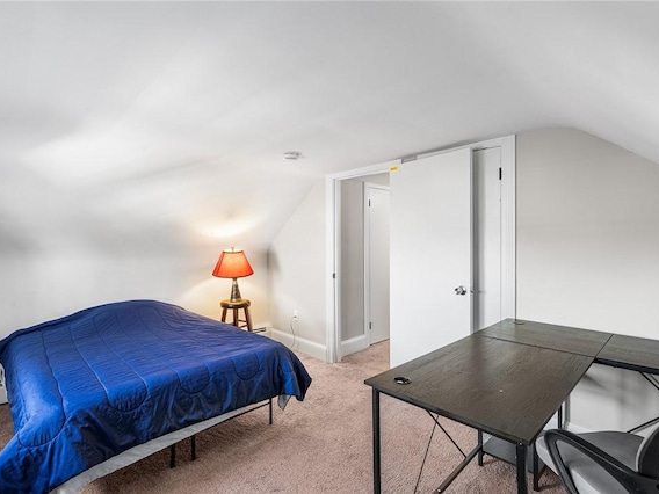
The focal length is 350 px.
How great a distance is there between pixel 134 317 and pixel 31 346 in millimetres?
704

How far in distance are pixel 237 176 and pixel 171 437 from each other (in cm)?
219

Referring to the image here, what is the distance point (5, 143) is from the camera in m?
2.06

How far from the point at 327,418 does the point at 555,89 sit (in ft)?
8.05

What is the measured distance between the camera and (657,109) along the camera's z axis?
3.86ft

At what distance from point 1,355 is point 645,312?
4.38 metres

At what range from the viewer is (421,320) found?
9.85 feet

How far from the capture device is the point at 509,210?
8.34ft

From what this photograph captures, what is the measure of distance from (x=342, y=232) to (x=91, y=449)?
114 inches

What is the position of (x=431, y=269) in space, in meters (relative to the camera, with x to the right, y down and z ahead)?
(0.85, 0.19, 2.94)

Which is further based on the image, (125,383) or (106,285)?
(106,285)

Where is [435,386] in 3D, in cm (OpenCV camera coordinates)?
(43, 57, 143)

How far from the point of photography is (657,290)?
2.02 m

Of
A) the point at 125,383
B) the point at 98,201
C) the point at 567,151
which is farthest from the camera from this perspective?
the point at 98,201

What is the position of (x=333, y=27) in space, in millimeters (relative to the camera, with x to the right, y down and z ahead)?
(14, -779, 1243)

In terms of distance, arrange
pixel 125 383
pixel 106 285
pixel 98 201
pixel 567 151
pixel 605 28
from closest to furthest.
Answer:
pixel 605 28
pixel 125 383
pixel 567 151
pixel 98 201
pixel 106 285

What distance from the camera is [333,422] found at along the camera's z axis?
8.33 ft

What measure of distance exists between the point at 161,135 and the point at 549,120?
241 cm

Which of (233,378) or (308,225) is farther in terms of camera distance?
(308,225)

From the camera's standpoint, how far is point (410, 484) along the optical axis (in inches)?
74.0

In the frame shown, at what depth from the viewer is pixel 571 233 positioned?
2.30m

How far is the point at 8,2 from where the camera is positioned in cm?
109
